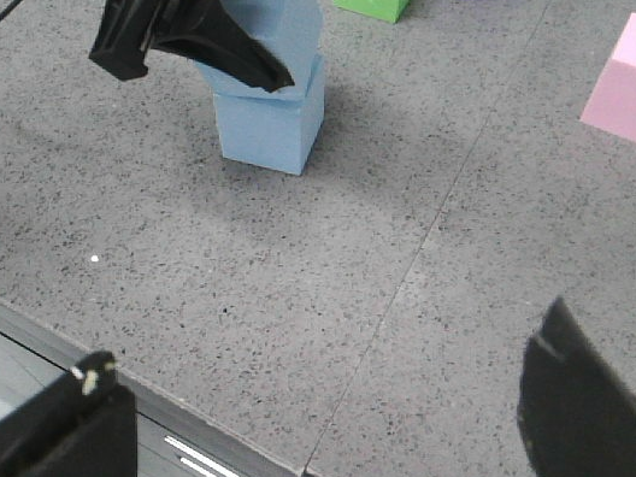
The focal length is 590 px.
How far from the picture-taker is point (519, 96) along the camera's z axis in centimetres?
46.3

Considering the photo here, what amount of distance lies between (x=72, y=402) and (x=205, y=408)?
24.0 centimetres

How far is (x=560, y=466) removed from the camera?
10.1 centimetres

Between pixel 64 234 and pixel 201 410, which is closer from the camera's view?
pixel 201 410

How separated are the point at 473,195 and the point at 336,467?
0.666 ft

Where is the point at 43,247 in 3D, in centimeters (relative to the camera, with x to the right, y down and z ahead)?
(-17.4, 0.6, 37.7)

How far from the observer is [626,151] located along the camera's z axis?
17.10 inches

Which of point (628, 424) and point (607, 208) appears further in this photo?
point (607, 208)

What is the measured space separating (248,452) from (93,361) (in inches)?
9.17

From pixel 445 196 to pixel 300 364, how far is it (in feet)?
0.510

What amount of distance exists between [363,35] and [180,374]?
1.049ft

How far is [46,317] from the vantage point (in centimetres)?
35.0

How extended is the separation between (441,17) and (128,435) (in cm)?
48.4

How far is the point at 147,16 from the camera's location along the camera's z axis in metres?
0.274

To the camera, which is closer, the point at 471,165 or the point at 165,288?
the point at 165,288

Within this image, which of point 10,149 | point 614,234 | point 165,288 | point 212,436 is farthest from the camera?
point 10,149

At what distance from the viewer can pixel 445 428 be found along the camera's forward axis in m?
0.321

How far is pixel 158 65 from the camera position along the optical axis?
47.3 centimetres

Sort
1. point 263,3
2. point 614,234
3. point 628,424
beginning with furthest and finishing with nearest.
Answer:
1. point 614,234
2. point 263,3
3. point 628,424

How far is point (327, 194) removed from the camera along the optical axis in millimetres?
406

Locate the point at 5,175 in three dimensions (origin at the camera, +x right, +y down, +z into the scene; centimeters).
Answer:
(-21.5, -4.4, 40.8)

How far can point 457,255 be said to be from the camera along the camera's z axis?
1.251 feet

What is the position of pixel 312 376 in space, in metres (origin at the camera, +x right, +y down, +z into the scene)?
(-0.003, 0.077, 0.335)
